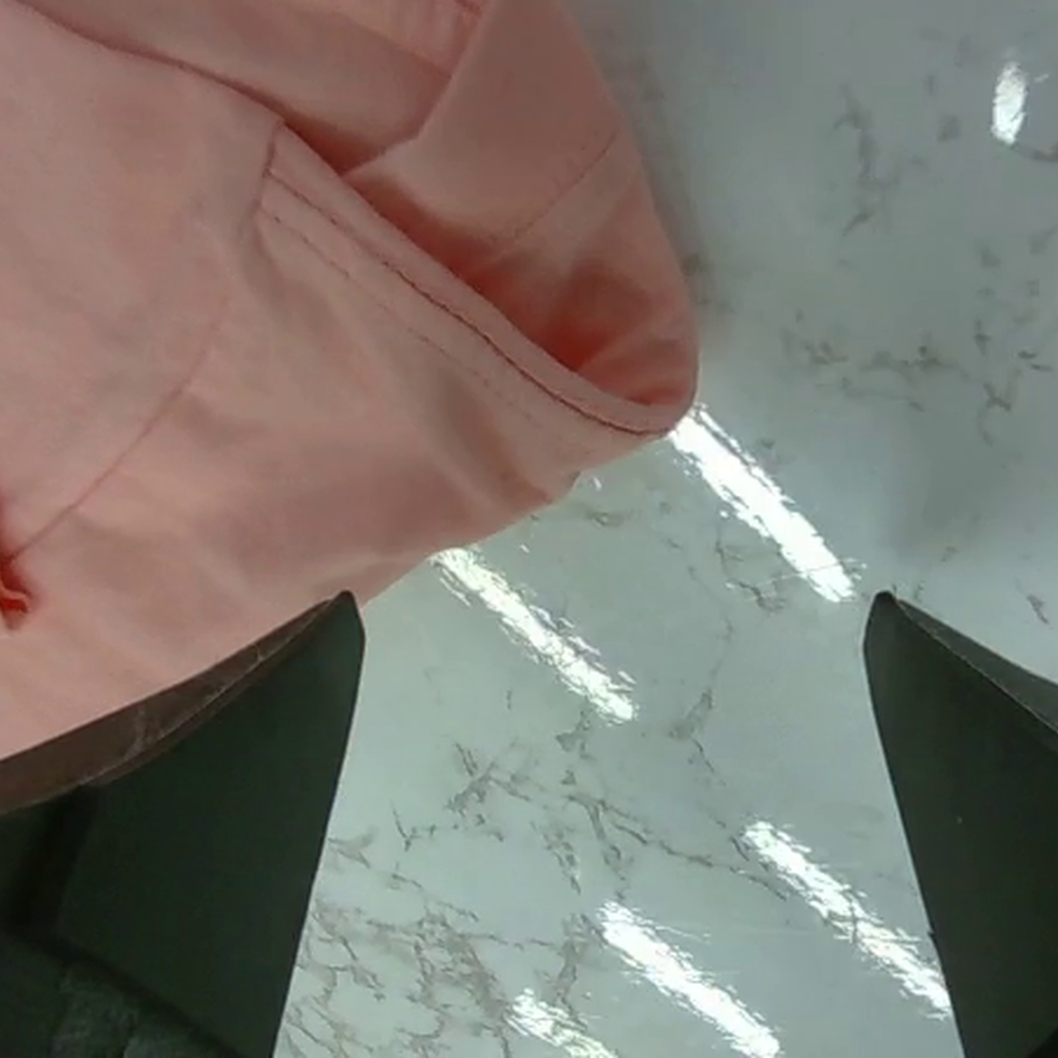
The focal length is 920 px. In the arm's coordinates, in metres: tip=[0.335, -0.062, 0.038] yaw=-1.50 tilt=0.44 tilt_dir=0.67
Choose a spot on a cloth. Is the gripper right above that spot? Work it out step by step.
Cloth: at (282, 279)
Spot straight below the gripper: (648, 542)
Error right in the picture ≈ -0.067 m
Error up in the picture ≈ 0.046 m
Picture right, in the arm's axes = (cos(yaw), sin(yaw)) = (cos(-1.50), sin(-1.50)) = (0.071, -0.997)
Picture up, in the arm's axes = (-sin(yaw), cos(yaw)) = (0.997, 0.071)
Move = error right × picture right + error up × picture up = -0.067 × (0.071, -0.997) + 0.046 × (0.997, 0.071) = (0.041, 0.070) m
New position = tip + move = (0.335, -0.062) + (0.041, 0.070) = (0.376, 0.008) m
Length of the move = √(0.041² + 0.070²) = 0.081 m
Lined up (within 0.02 m)? 0.081 ≥ 0.02, so no
